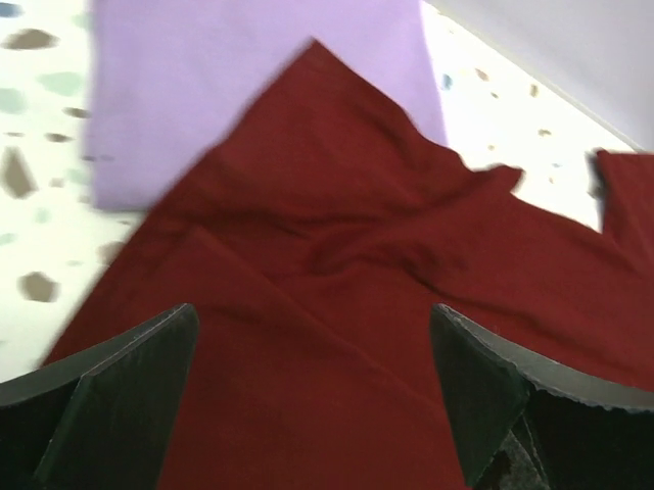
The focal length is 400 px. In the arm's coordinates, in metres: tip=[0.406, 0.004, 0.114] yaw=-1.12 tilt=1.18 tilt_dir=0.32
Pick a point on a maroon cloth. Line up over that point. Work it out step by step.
Maroon cloth: pixel (314, 239)
Going straight down, the gripper lands at: (269, 337)
Gap right in the image ≈ 0.026 m
Gap up in the image ≈ 0.064 m
Image right, in the arm's axes = (cos(yaw), sin(yaw)) = (cos(-1.12), sin(-1.12)) = (0.436, -0.900)
Image up, in the arm's axes = (-sin(yaw), cos(yaw)) = (0.900, 0.436)
Move = gap right * image right + gap up * image up = 0.026 * (0.436, -0.900) + 0.064 * (0.900, 0.436) = (0.069, 0.005) m
Target = tip + move = (0.406, 0.004) + (0.069, 0.005) = (0.475, 0.009) m
Length of the move = sqrt(0.069^2 + 0.005^2) = 0.069 m
Lined up before the move (within 0.02 m)? 0.069 >= 0.02, so no
